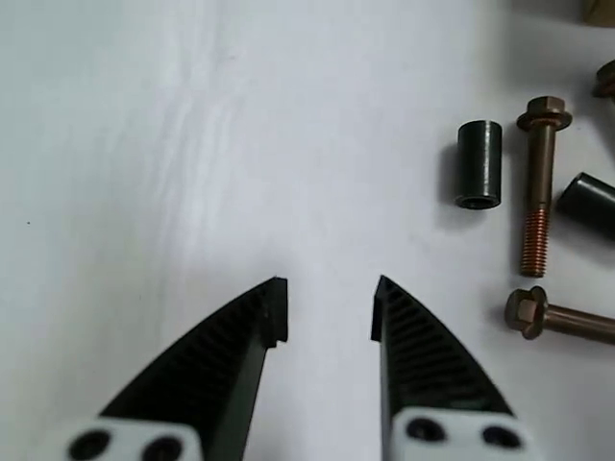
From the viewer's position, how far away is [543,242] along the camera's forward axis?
174mm

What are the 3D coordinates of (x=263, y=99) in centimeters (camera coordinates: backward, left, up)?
(-22.7, 2.4, 6.8)

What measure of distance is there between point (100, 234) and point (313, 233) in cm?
10.9

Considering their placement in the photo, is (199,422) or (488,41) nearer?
(199,422)

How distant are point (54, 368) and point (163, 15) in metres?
0.20

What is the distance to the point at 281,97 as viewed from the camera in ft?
0.74

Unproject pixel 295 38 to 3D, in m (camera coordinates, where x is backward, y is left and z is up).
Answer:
(-0.236, 0.007, 0.103)

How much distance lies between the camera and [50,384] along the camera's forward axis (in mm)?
201

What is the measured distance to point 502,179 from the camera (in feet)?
0.64

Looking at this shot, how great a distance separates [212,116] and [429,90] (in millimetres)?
111

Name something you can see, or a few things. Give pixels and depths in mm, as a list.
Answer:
- bolt (538, 182): 176 mm
- sleeve (479, 163): 175 mm

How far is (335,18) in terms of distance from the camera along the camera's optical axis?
235 millimetres

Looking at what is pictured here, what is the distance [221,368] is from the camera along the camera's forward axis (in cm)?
9.6

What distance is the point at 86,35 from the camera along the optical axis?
0.26 meters

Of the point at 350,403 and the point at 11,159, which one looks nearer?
the point at 350,403

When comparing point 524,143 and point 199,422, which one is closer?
point 199,422

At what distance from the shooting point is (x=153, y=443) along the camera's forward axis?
72mm
